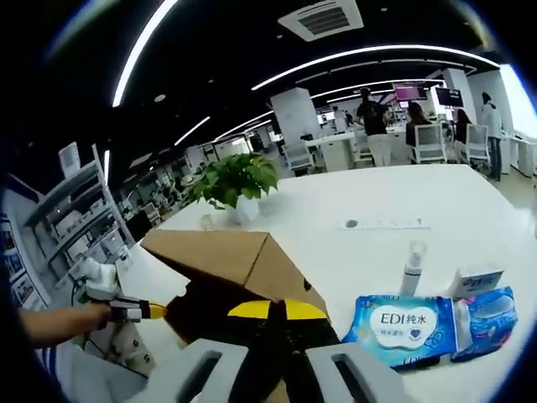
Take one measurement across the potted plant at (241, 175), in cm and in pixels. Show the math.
Actual size ≈ 29.1 cm
Opposite edges: (218, 209), (257, 154)
Size in the image = √((257 - 218)² + (209 - 154)²) = 67 px
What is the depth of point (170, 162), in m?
5.36
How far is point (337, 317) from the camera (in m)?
0.26
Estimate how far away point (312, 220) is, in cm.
60.5
